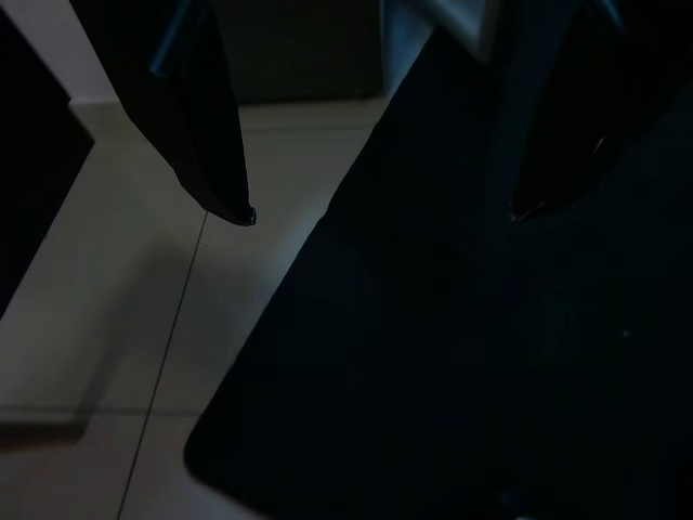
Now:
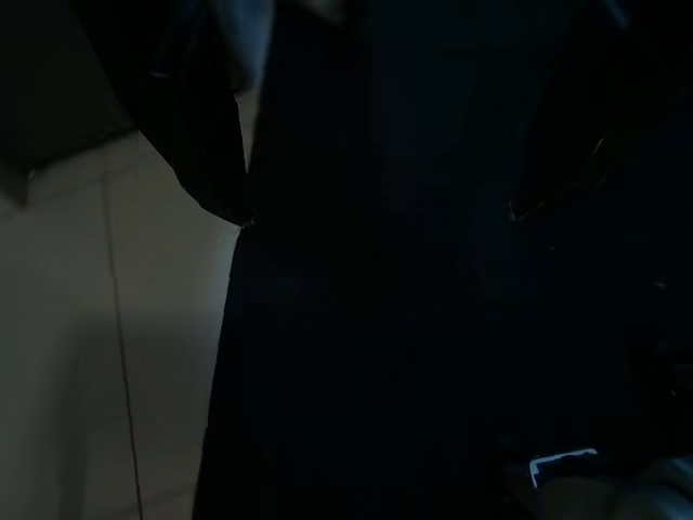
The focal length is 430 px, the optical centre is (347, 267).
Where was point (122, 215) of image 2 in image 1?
hidden
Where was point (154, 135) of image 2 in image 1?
on the gripper
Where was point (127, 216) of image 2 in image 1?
hidden
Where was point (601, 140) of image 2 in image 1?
on the gripper
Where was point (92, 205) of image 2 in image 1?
hidden
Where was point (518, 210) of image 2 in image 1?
on the gripper
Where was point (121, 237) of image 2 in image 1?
hidden
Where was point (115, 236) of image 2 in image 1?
hidden
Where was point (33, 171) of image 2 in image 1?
hidden
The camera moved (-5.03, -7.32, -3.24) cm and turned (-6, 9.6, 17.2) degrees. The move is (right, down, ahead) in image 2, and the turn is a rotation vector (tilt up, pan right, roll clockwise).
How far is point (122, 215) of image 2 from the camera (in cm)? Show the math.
Same point in image 1: hidden, so can't triangulate
Depth by eye ~ 85.8 cm
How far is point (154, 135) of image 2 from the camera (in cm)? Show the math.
Same point in image 1: it moves with the camera, so can't triangulate
Depth by eye ~ 7.7 cm
